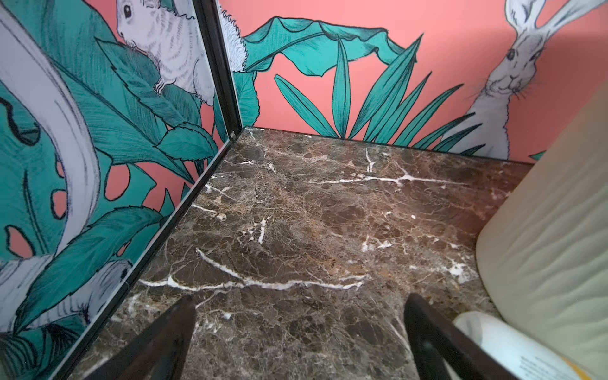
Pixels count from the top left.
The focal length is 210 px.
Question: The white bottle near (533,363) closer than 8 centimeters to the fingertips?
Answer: no

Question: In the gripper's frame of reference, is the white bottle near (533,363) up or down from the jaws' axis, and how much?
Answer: down by 9.5 centimeters

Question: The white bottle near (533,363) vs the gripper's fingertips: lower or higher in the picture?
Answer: lower

